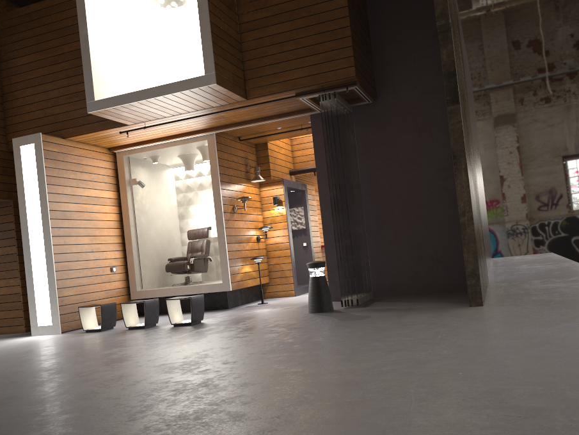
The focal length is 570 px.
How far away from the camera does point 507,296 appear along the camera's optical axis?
710cm

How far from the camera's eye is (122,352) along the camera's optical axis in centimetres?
583

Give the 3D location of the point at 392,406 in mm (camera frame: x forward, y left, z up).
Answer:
(2818, -521, -954)

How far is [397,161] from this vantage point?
8762mm

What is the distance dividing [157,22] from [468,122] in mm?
5317

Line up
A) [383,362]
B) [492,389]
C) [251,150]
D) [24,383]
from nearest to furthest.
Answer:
[492,389] < [383,362] < [24,383] < [251,150]

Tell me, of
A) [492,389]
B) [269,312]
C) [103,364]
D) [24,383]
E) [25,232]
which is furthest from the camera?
[25,232]

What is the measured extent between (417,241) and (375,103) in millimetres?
2248

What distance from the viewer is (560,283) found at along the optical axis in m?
7.96

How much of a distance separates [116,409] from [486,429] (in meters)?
2.19

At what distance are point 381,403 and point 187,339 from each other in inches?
149

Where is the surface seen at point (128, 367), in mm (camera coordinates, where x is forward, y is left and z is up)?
(4881, 1391, -1297)

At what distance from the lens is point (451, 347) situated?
417cm

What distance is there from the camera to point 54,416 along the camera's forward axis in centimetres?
341

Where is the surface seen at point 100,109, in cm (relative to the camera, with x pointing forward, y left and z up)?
(787, 259, 147)

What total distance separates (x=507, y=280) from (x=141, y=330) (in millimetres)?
5956

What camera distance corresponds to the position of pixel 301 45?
787 centimetres

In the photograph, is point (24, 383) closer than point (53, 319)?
Yes

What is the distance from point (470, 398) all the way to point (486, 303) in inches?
157

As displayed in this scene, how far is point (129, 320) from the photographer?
820 centimetres

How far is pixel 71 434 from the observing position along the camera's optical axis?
9.75ft

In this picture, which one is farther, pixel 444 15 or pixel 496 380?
pixel 444 15

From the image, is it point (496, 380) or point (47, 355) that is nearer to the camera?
point (496, 380)
